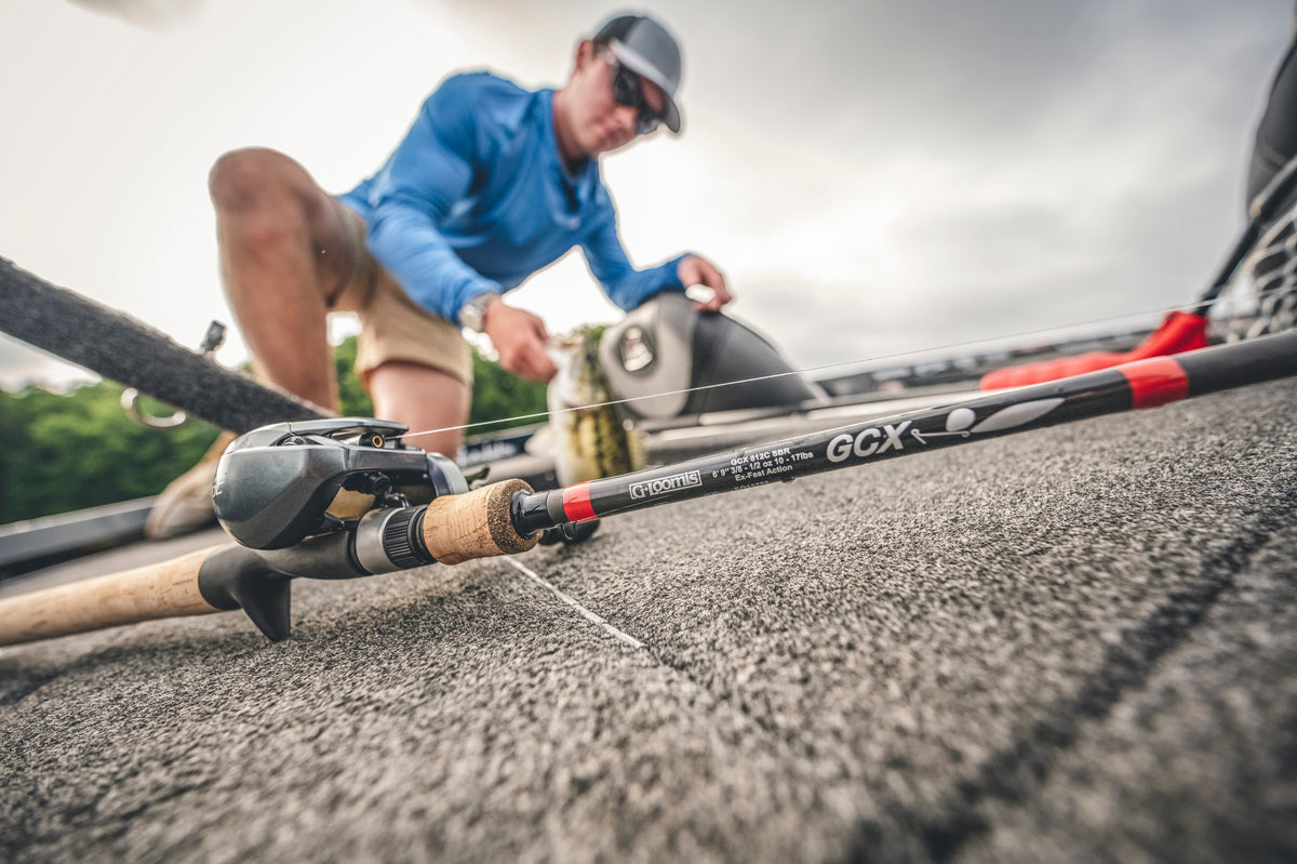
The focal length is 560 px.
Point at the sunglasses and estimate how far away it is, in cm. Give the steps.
Location: (631, 95)
Edges: (607, 53), (653, 130)
Size in pixels = √((653 − 607)² + (130 − 53)²) = 90 px
True size ≈ 14.7 cm
Depth = focal length × true size ÷ size in pixels = 560 × 14.7 ÷ 90 = 91.5 cm
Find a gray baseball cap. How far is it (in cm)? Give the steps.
Location: (646, 56)
Edges: (618, 14), (679, 131)
Size in pixels = √((679 − 618)² + (131 − 14)²) = 132 px
True size ≈ 22.0 cm
Depth = focal length × true size ÷ size in pixels = 560 × 22.0 ÷ 132 = 93.3 cm
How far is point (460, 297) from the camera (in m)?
0.615
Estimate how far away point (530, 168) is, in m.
0.879
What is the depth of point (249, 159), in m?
0.643
